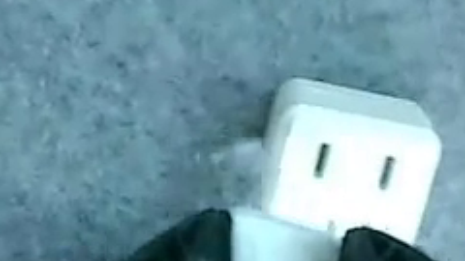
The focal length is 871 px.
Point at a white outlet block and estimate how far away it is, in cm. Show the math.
Location: (353, 163)
Opposite edges: (264, 143), (433, 179)
Apparent size = √((433 − 264)² + (179 − 143)²) = 173 px
True size ≈ 3.1 cm
Depth = focal length × true size / apparent size = 871 × 3.1 / 173 = 15.6 cm
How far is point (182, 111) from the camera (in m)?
0.167
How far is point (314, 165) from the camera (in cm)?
15.0
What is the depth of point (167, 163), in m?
0.169
